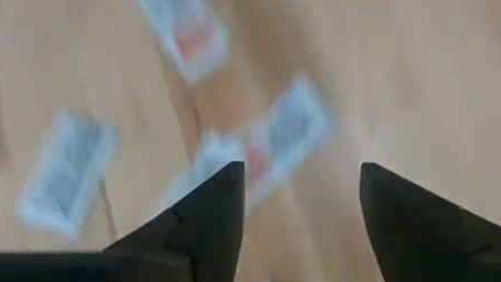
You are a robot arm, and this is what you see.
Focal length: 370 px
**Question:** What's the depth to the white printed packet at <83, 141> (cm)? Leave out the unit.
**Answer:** 18.9

